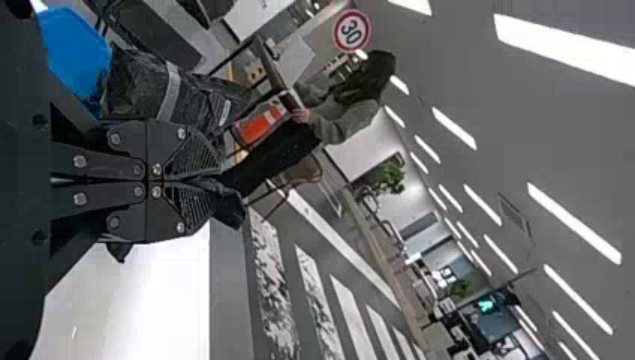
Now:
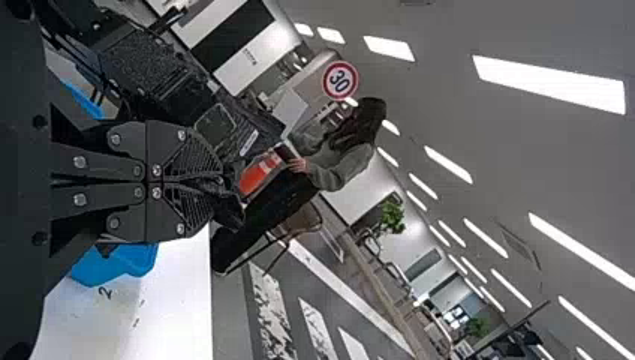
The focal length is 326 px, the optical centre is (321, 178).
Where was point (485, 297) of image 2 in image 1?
[475, 261]
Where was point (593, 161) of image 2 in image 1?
[600, 135]
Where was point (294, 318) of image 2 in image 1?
[289, 263]
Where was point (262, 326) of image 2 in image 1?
[258, 267]
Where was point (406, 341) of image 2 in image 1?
[394, 293]
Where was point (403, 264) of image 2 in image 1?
[399, 224]
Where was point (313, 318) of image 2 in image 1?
[307, 265]
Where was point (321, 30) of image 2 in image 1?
out of view
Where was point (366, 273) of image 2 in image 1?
[361, 229]
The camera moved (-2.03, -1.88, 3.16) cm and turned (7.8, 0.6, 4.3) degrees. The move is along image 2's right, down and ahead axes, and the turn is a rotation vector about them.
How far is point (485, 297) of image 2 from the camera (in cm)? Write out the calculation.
Same point in image 1: (475, 261)
Lens distortion: small
With the camera's turn undone = (475, 261) rotated by (-7.8, -0.6, -4.3) degrees = (485, 297)
Disparity in x = 485 - 485 = 0 px, too small to triangulate
Estimated depth ≈ 690.7 cm
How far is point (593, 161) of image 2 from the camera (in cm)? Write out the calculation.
Same point in image 1: (600, 135)
Lens distortion: small
With the camera's turn undone = (600, 135) rotated by (-7.8, -0.6, -4.3) degrees = (588, 160)
Disparity in x = 588 - 593 = -5 px, too small to triangulate
Estimated depth ≈ 265.8 cm
